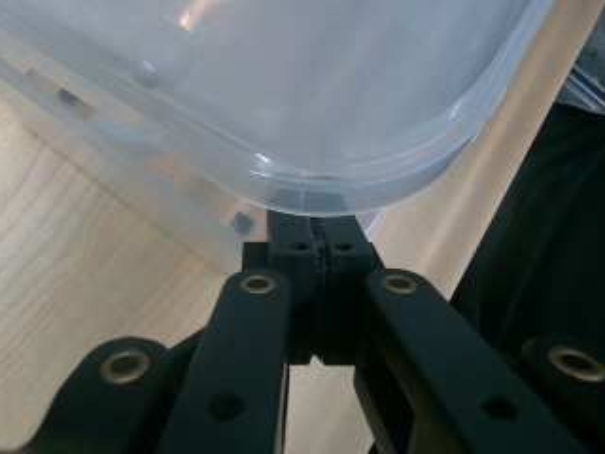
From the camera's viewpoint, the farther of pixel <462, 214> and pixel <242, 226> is pixel <462, 214>.
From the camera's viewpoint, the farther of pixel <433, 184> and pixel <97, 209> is pixel <433, 184>.
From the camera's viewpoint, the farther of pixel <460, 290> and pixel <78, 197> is pixel <460, 290>.
